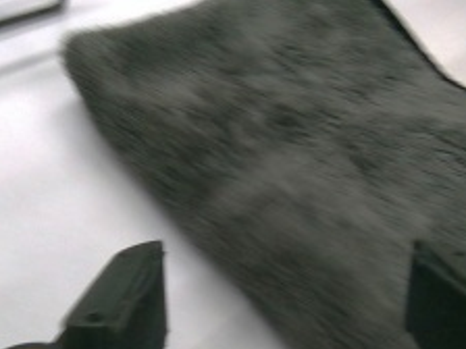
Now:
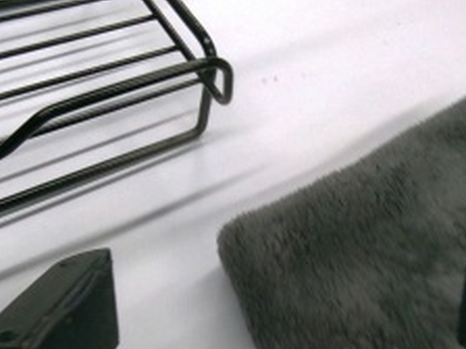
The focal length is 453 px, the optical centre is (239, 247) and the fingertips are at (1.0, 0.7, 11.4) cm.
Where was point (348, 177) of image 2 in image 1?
[174, 10]
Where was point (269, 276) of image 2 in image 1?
[103, 72]
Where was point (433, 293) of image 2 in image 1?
[243, 84]
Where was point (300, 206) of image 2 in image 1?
[131, 28]
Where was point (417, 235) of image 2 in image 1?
[232, 51]
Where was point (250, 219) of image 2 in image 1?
[85, 36]
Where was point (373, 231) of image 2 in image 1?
[193, 47]
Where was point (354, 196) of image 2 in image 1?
[179, 23]
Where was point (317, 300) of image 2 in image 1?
[143, 90]
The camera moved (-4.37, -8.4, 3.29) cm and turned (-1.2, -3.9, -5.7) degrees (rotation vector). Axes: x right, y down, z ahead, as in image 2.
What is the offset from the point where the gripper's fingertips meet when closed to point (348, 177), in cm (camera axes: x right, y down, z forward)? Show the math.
Same point in image 1: (174, 10)
Lens distortion: small
Without the rotation = (174, 10) rotated by (1.2, 3.9, 5.7) degrees = (229, -5)
Shift in y = -5 - 177 = -182 px
Pixels from centre = -5 - 247 = -252 px
Depth = (focal length × move down - pixels from centre × move ahead) / shift = (453 × (-8.4) - (-252) × 3.29) / (-182) = (-3805.2 - (-829.08)) / (-182) = -2976.12 / (-182) = 16.4 cm
Right of the camera = (x - centre x) × depth / focal length = (348 - 239) × 16.4 / 453 = 3.9 cm
Down from the camera = (y - centre y) × depth / focal length = (177 - 247) × 16.4 / 453 = -2.5 cm
From the fingertips = (right, down, depth) - fingertips = (3.9, -2.5, 16.4) - (1.0, 0.7, 11.4) = (2.9, -3.2, 5.0) cm
Between the fingers? no
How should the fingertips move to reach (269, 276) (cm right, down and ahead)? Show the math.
Same point in image 1: (103, 72)
Lens distortion: small
Without the rotation = (103, 72) rotated by (1.2, 3.9, 5.7) degrees = (153, 53)
Shift in y = 53 - 276 = -223 px
Pixels from centre = 53 - 247 = -194 px
Depth = (focal length × move down - pixels from centre × move ahead) / shift = (453 × (-8.4) - (-194) × 3.29) / (-223) = (-3805.2 - (-638.26)) / (-223) = -3166.94 / (-223) = 14.2 cm
Right of the camera = (x - centre x) × depth / focal length = (269 - 239) × 14.2 / 453 = 0.9 cm
Down from the camera = (y - centre y) × depth / focal length = (276 - 247) × 14.2 / 453 = 0.9 cm
From the fingertips = (right, down, depth) - fingertips = (0.9, 0.9, 14.2) - (1.0, 0.7, 11.4) = (-0.1, 0.2, 2.8) cm
Between the fingers? no
